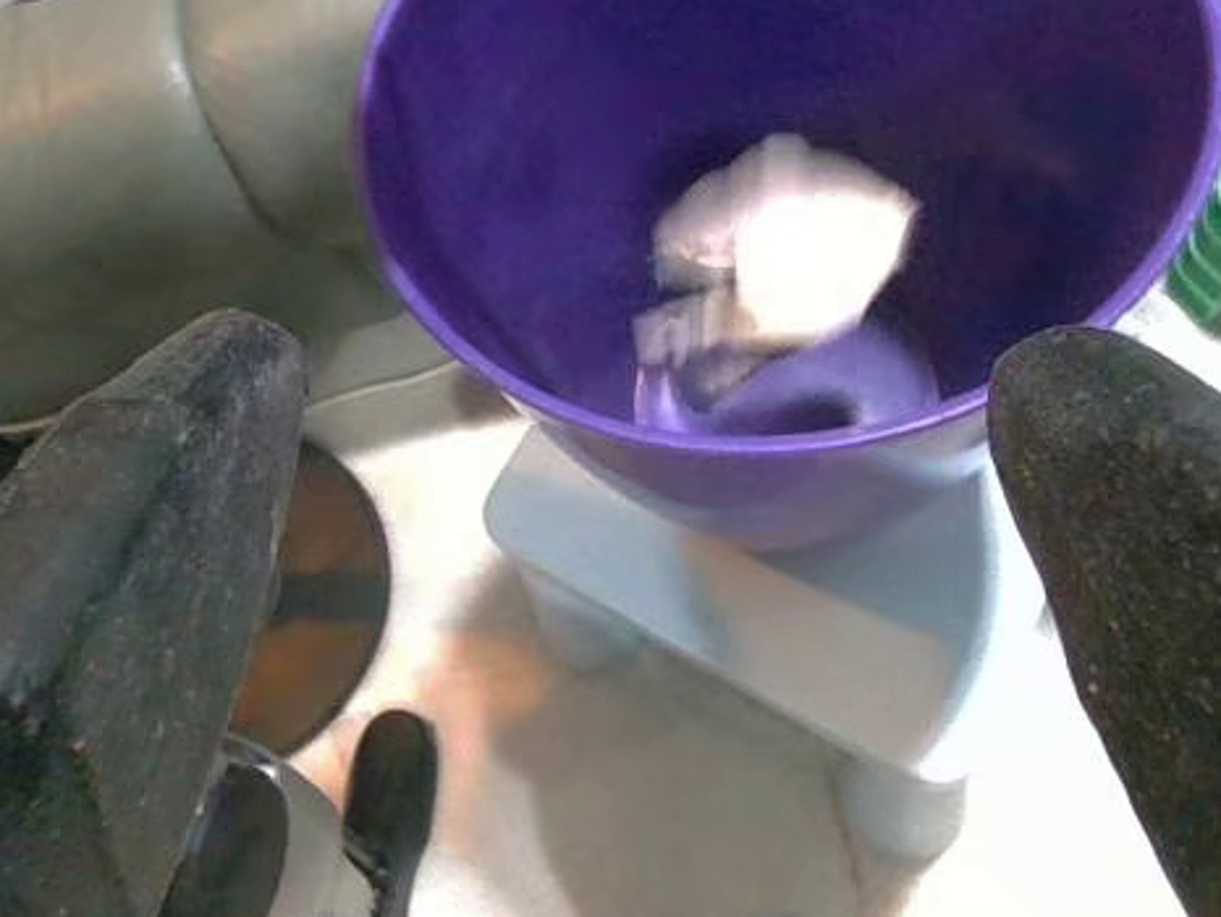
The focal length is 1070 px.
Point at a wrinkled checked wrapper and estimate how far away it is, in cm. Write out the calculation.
Position in the image: (782, 244)
Edges: (742, 373), (807, 144)
Size in the image = √((807 − 742)² + (373 − 144)²) = 238 px
True size ≈ 12.4 cm
Distance from the camera = focal length × true size / size in the image = 1070 × 12.4 / 238 = 55.7 cm
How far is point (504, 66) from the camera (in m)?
0.439
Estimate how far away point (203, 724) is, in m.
0.077
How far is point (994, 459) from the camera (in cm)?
10.2
